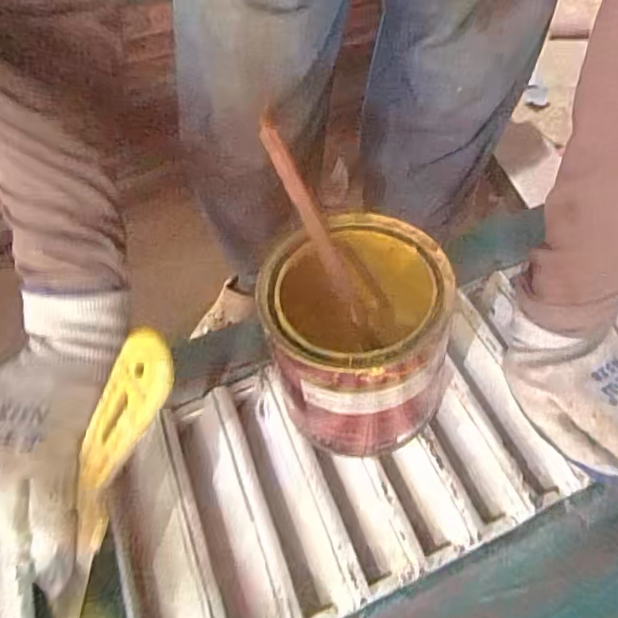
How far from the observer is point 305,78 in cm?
56.0

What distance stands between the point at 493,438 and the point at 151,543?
0.239 meters

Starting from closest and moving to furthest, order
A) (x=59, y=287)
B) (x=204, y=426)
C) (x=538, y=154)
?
(x=59, y=287) < (x=204, y=426) < (x=538, y=154)

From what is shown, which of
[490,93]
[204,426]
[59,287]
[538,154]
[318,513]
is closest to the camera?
[59,287]

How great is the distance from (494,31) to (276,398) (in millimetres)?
424

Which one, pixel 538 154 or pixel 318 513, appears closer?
pixel 318 513

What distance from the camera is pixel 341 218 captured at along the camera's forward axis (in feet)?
1.156

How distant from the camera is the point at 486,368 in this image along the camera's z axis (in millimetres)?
416

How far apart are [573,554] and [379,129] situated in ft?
1.863

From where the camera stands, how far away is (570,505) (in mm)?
356

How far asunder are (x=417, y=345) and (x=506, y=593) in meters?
0.169

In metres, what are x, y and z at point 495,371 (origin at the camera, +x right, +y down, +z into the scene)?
(0.139, 0.046, 0.411)

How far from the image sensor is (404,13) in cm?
60.2

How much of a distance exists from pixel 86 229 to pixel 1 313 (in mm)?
871

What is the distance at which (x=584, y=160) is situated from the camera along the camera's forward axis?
0.813 ft

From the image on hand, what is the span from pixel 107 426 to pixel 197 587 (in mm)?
123

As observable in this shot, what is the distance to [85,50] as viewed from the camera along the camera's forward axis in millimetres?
303

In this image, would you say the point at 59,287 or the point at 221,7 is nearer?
the point at 59,287

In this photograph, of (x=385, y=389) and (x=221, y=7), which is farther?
(x=221, y=7)

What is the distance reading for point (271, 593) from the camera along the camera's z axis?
0.344 meters

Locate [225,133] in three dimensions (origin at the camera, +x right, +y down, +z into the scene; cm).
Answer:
(-8.9, -19.0, 61.0)

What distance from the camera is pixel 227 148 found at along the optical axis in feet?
2.044

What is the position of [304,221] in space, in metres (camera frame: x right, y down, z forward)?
(-0.002, -0.053, 0.338)
